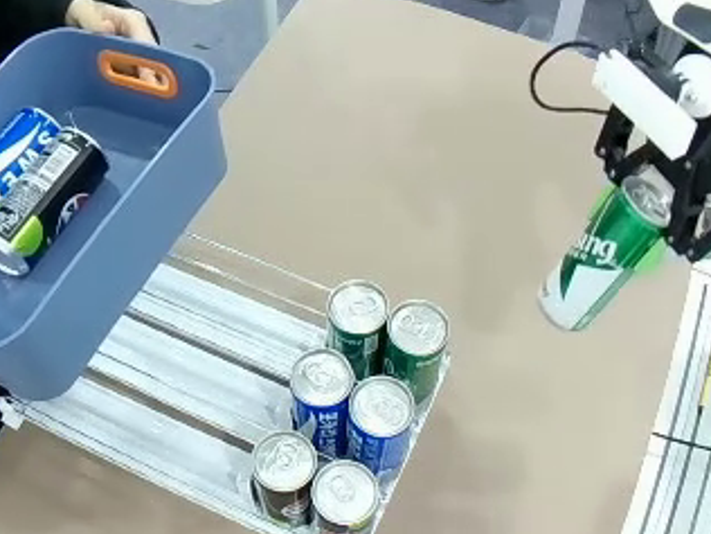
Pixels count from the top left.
- narrower than 2 centimeters, the black can seen at <282, 460>?
- nope
- Range to the dark can seen at <48, 194>? A rough figure will do.
- around 60 centimeters
- Can you estimate how far the orange handle seen at <122, 66> is from the blue-and-white can seen at <28, 134>? A rough figure will do.
- around 10 centimeters
- Say how far the dark can seen at <48, 194> is from the black can seen at <282, 460>. A rough figure will do.
- around 27 centimeters
